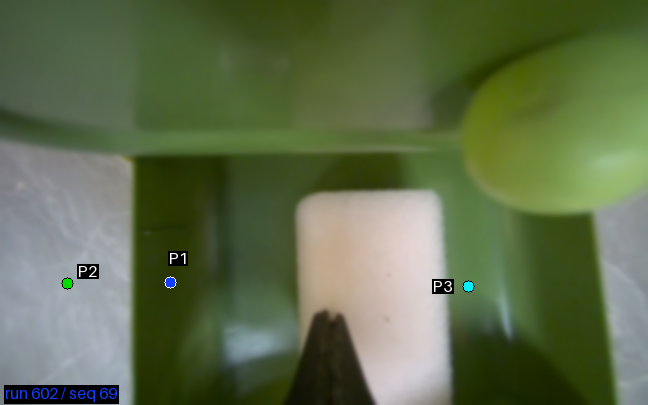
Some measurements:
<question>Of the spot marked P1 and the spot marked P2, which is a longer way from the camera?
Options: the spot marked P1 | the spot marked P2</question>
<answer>the spot marked P2</answer>
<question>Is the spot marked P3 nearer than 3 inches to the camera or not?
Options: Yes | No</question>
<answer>No</answer>
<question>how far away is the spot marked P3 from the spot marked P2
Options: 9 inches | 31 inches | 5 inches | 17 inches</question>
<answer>9 inches</answer>
